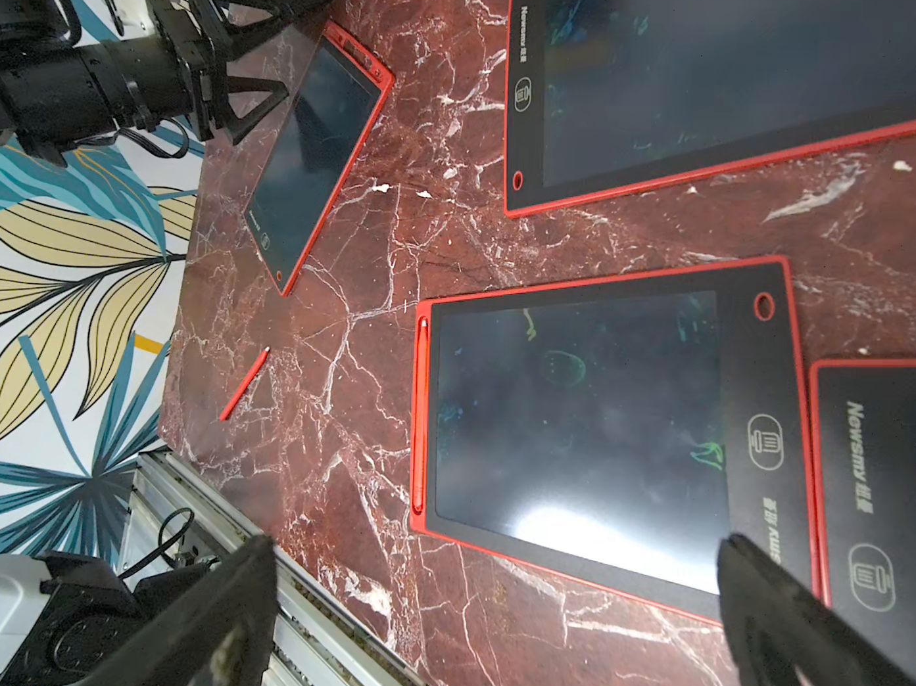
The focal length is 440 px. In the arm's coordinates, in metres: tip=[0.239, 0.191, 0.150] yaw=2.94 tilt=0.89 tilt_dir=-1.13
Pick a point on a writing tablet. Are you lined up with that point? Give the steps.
Writing tablet: at (729, 43)
Going straight down, the gripper lands at: (673, 480)
Offset right in the image ≈ 0.042 m
Offset up in the image ≈ 0.187 m
Image right, in the arm's axes = (cos(yaw), sin(yaw)) = (cos(2.94), sin(2.94)) = (-0.980, 0.200)
Image up, in the arm's axes = (-sin(yaw), cos(yaw)) = (-0.200, -0.980)
Move = offset right * image right + offset up * image up = 0.042 * (-0.980, 0.200) + 0.187 * (-0.200, -0.980) = (-0.079, -0.175) m
Goal = tip + move = (0.239, 0.191) + (-0.079, -0.175) = (0.160, 0.016) m
Distance to move = sqrt((-0.079)^2 + (-0.175)^2) = 0.192 m
Lined up (within 0.02 m)? 0.192 >= 0.02, so no
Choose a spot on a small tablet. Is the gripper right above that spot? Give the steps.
Small tablet: at (606, 399)
Going straight down, the gripper lands at: (673, 480)
Offset right in the image ≈ -0.029 m
Offset up in the image ≈ 0.034 m
Image right, in the arm's axes = (cos(yaw), sin(yaw)) = (cos(2.94), sin(2.94)) = (-0.980, 0.200)
Image up, in the arm's axes = (-sin(yaw), cos(yaw)) = (-0.200, -0.980)
Move = offset right * image right + offset up * image up = -0.029 * (-0.980, 0.200) + 0.034 * (-0.200, -0.980) = (0.022, -0.039) m
Goal = tip + move = (0.239, 0.191) + (0.022, -0.039) = (0.261, 0.152) m
Distance to move = sqrt(0.022^2 + (-0.039)^2) = 0.045 m
Lined up (within 0.02 m)? 0.045 >= 0.02, so no
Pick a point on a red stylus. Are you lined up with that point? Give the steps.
Red stylus: at (260, 361)
Going straight down, the gripper lands at: (673, 480)
Offset right in the image ≈ -0.397 m
Offset up in the image ≈ 0.070 m
Image right, in the arm's axes = (cos(yaw), sin(yaw)) = (cos(2.94), sin(2.94)) = (-0.980, 0.200)
Image up, in the arm's axes = (-sin(yaw), cos(yaw)) = (-0.200, -0.980)
Move = offset right * image right + offset up * image up = -0.397 * (-0.980, 0.200) + 0.070 * (-0.200, -0.980) = (0.375, -0.148) m
Goal = tip + move = (0.239, 0.191) + (0.375, -0.148) = (0.614, 0.043) m
Distance to move = sqrt(0.375^2 + (-0.148)^2) = 0.403 m
Lined up (within 0.02 m)? 0.403 >= 0.02, so no
